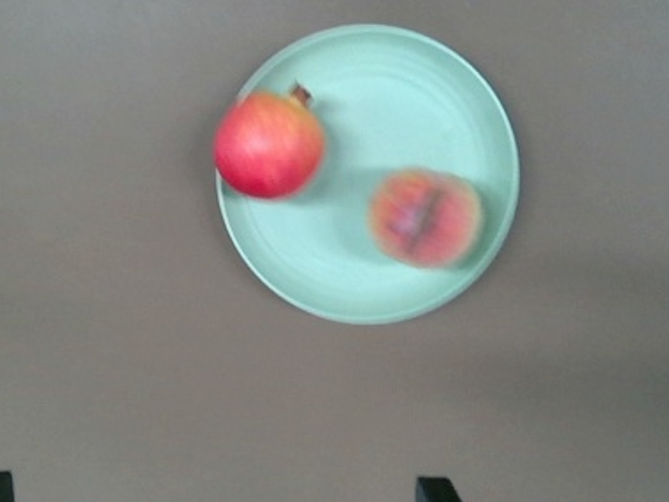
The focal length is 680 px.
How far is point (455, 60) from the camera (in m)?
0.492
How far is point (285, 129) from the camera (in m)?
0.478
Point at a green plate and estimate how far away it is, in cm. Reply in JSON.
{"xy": [399, 100], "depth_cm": 51.8}
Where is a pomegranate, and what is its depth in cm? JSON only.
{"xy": [271, 143], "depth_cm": 47.9}
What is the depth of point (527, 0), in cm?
49.1
